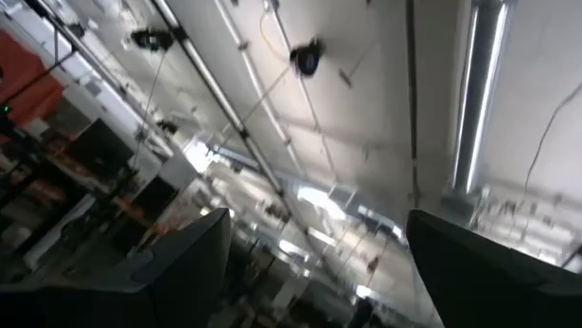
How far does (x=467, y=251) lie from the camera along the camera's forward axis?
7.5 cm

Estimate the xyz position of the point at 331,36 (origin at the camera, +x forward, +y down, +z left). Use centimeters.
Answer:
(237.1, -98.2, -31.4)

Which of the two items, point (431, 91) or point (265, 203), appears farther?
point (265, 203)

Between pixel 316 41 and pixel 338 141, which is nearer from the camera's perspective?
pixel 316 41

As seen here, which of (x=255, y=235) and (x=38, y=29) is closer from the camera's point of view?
(x=38, y=29)

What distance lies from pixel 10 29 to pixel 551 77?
4.789 meters

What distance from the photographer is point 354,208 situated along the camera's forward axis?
13.455 ft

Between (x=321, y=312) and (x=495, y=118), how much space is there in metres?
4.303

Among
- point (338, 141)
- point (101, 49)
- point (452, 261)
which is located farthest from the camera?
point (101, 49)

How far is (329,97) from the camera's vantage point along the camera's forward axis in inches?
113.78

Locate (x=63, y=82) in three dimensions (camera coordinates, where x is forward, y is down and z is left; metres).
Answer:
(3.669, -0.972, 2.729)

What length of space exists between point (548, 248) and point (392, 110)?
178.6 centimetres

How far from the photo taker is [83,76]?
4.240 m

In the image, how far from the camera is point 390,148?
114.44 inches

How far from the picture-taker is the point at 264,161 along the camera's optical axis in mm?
4252

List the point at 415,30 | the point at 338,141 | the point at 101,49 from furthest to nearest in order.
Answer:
the point at 101,49, the point at 338,141, the point at 415,30

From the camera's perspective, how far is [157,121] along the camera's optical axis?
18.949ft

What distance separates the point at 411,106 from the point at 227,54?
192.1 cm

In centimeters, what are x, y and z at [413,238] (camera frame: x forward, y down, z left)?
(10.2, 2.5, -4.1)

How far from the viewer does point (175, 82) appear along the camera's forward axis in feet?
14.411

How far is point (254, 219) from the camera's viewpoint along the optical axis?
5.421 meters

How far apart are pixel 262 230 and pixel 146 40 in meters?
3.431

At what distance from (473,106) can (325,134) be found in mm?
1688
